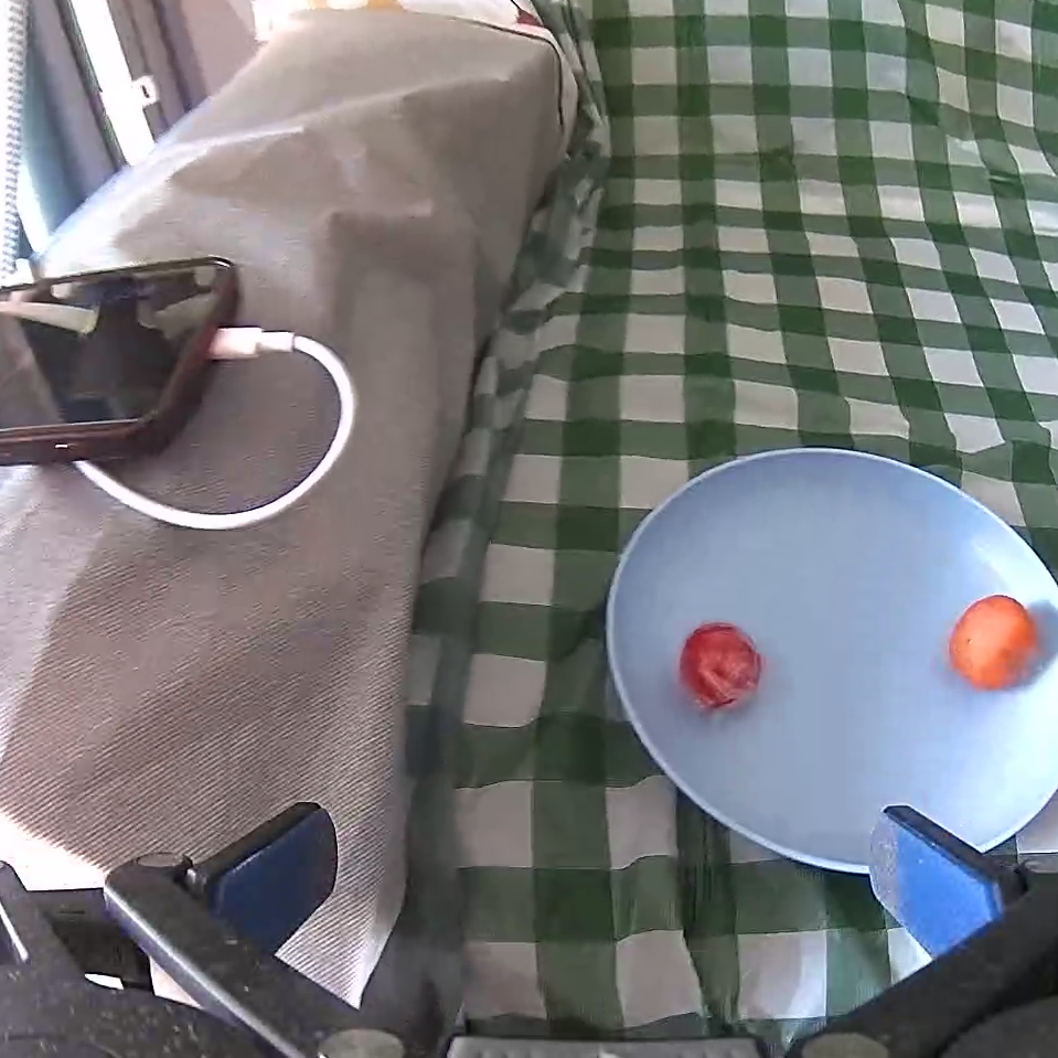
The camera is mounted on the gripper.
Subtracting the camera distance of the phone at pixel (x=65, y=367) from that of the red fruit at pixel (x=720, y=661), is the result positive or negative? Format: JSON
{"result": "positive"}
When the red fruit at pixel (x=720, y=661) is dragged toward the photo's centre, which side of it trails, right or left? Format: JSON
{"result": "right"}
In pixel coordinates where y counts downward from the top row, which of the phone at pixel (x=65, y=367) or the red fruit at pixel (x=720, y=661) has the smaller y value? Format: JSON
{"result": "the phone"}
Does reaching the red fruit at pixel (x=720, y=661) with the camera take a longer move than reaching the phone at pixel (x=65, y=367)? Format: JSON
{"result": "yes"}
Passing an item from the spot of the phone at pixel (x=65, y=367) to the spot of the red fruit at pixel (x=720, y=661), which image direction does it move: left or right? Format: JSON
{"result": "right"}
